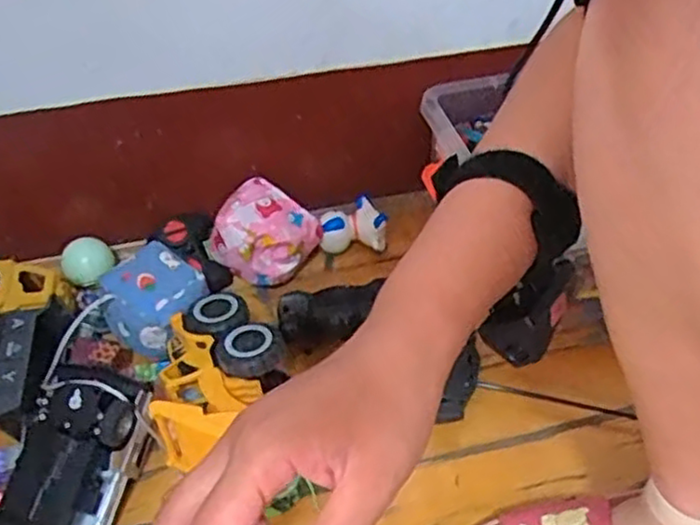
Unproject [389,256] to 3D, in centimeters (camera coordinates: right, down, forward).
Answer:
(4.2, -0.6, 76.4)

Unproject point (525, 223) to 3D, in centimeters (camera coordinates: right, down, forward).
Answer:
(8.4, -1.8, 34.2)

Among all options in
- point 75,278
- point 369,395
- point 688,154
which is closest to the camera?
point 688,154

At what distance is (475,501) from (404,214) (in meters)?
0.35

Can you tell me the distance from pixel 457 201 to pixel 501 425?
32.1cm

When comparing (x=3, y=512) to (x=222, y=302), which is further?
(x=222, y=302)

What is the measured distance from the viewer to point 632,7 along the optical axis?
183 mm

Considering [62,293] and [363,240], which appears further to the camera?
[363,240]

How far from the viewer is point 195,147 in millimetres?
669

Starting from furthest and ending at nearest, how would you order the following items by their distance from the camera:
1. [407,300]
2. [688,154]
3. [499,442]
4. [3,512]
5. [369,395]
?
[499,442]
[3,512]
[407,300]
[369,395]
[688,154]

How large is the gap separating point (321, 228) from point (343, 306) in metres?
0.11

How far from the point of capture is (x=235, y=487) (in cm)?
25.5

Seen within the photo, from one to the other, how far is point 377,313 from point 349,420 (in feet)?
0.20

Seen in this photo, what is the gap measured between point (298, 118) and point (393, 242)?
0.556 feet

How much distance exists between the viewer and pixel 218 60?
57.0 centimetres

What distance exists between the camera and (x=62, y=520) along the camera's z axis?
1.603ft

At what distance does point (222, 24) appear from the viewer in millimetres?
523

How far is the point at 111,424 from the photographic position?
1.665ft

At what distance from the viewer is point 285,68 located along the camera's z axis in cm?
63.2

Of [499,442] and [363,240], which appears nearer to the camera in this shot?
[499,442]

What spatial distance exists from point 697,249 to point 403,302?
0.13 meters

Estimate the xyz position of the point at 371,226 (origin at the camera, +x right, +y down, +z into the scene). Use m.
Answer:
(0.023, -0.037, 0.752)

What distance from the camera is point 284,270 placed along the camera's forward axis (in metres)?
0.69
